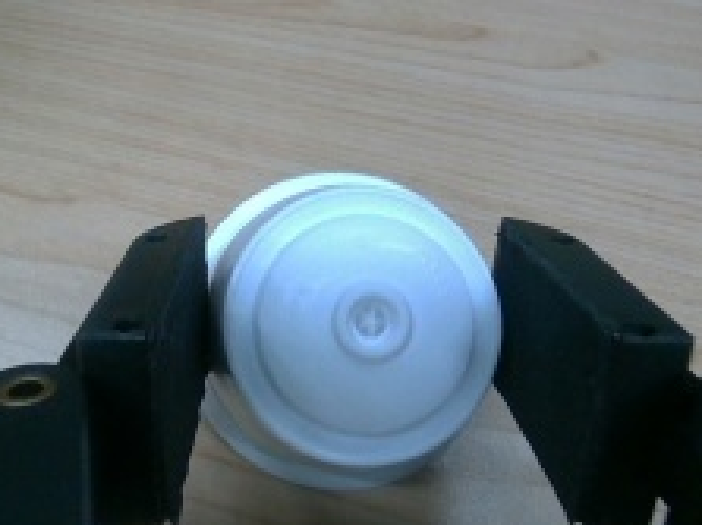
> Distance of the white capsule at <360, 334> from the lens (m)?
0.085 metres
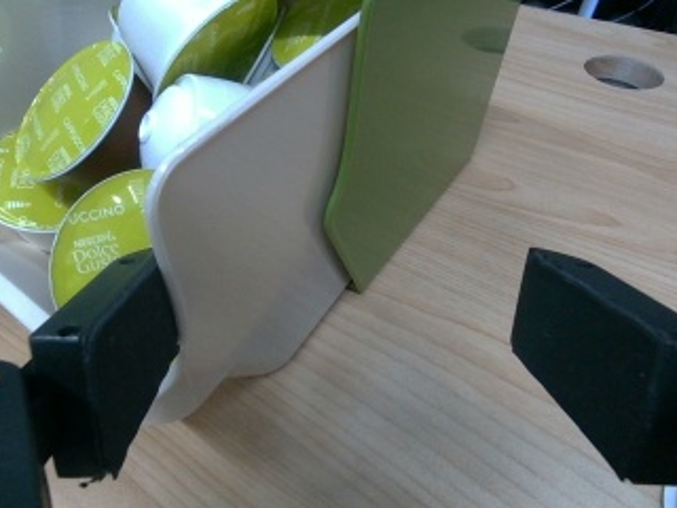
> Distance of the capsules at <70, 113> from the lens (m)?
0.138 metres
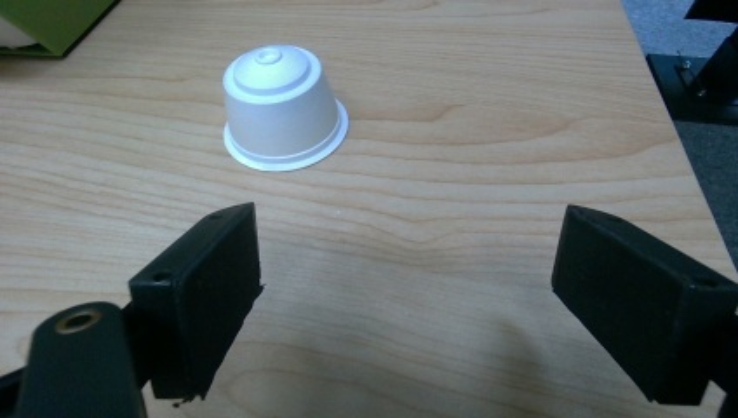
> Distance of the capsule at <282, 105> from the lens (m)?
0.135 metres
